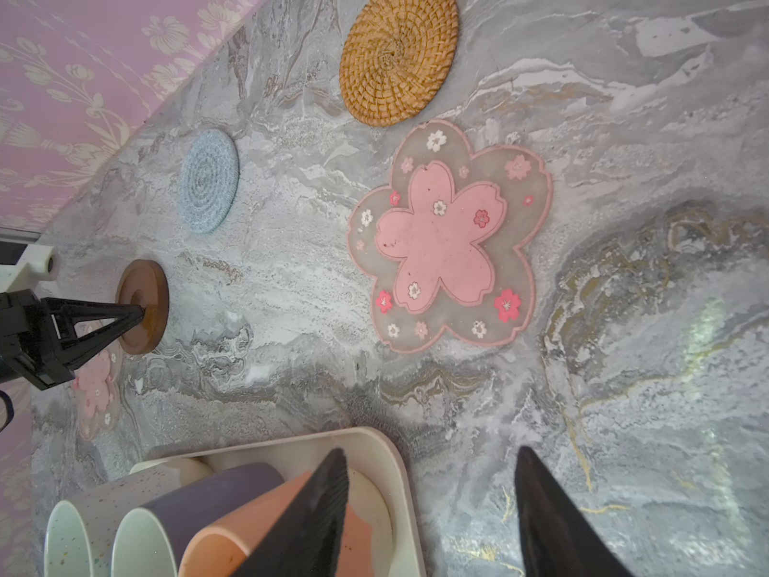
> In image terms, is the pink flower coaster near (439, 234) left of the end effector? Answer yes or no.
No.
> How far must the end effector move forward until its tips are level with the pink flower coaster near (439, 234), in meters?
0.151
